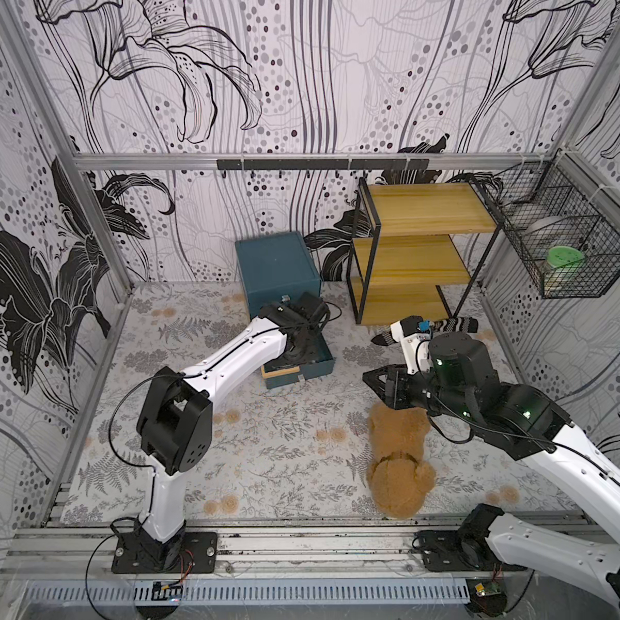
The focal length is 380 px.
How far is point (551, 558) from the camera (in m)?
0.538
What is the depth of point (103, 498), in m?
0.829
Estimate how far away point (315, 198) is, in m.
1.048
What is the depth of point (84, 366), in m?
1.031
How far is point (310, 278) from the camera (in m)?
0.947
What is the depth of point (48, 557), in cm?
76.4
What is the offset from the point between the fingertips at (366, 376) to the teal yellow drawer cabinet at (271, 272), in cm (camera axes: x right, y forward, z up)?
-18.3, 27.3, 22.1
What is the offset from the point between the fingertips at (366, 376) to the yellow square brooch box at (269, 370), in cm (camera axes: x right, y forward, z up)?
-18.5, 21.3, -1.9
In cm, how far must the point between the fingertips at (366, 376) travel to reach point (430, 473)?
25.0
